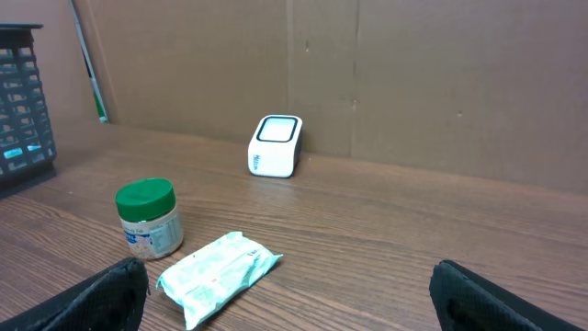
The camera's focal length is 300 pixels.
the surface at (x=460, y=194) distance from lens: 19.9 inches.
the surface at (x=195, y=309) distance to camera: 11.1 inches.
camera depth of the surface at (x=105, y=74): 35.2 inches.
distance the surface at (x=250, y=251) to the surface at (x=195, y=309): 3.5 inches.
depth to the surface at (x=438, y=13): 19.3 inches.
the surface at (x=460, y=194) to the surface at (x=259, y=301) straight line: 15.2 inches.
